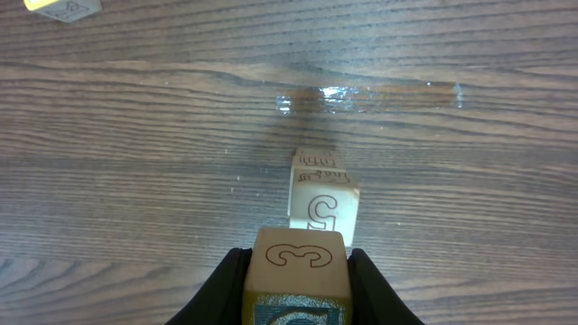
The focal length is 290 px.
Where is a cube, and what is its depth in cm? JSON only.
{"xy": [298, 289], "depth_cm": 7.5}
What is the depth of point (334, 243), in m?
0.09
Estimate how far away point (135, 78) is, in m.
0.21
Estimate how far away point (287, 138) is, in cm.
21.8
